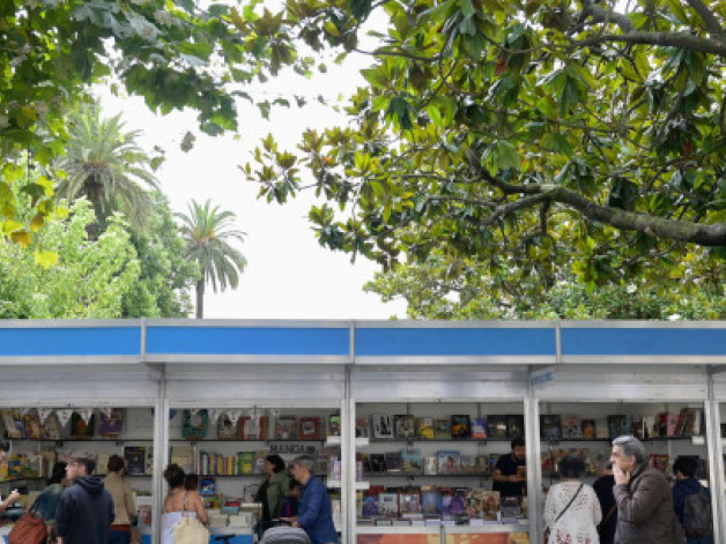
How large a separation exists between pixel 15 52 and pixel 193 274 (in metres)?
32.2

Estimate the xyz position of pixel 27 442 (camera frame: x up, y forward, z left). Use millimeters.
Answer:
(-1749, 10071, 3432)

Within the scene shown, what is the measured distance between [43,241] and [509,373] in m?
17.8

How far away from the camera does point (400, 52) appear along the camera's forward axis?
5353 millimetres

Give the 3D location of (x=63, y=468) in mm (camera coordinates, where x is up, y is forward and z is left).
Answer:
(-1725, 8657, 2632)

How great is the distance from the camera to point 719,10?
673cm

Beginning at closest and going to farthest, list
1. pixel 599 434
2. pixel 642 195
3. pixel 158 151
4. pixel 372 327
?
1. pixel 158 151
2. pixel 642 195
3. pixel 372 327
4. pixel 599 434

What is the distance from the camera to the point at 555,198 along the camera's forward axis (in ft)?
23.4

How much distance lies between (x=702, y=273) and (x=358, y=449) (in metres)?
3.88

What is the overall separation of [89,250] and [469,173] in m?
18.4

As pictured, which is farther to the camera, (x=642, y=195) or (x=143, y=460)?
(x=143, y=460)

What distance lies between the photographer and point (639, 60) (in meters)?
5.73

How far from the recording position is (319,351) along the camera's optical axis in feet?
28.7

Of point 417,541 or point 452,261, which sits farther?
point 452,261

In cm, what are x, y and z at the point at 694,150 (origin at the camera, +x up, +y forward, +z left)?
(86, 709, -233)

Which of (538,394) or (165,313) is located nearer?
(538,394)

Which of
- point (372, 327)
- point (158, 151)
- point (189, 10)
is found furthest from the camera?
point (372, 327)

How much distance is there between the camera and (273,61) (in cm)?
576

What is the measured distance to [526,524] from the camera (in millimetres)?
9341

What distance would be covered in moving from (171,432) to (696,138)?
5.94 metres

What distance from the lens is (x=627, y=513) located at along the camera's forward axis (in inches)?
267

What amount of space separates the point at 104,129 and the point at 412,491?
928 inches

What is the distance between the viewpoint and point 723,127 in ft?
19.2
